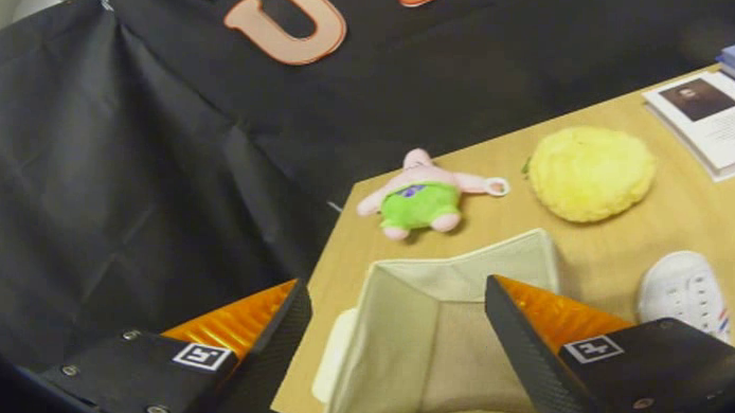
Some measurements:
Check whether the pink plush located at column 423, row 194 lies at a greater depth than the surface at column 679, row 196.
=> Yes
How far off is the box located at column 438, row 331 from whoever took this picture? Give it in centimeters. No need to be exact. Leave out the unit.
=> 41
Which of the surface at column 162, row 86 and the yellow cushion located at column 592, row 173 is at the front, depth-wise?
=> yellow cushion located at column 592, row 173
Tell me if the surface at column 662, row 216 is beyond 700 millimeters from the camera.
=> No
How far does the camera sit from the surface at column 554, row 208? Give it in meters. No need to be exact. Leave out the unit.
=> 0.40
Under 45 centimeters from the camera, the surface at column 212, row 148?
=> No
